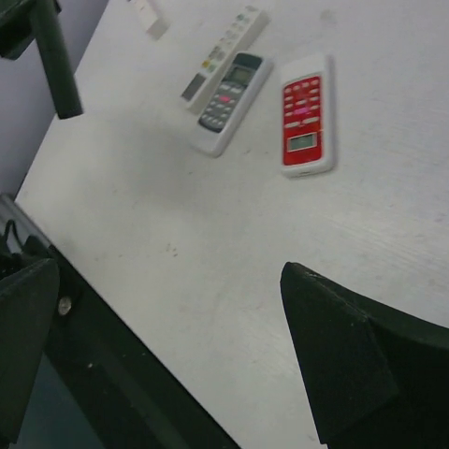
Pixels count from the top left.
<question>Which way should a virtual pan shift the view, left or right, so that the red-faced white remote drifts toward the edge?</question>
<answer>left</answer>
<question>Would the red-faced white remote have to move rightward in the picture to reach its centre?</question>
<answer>no</answer>
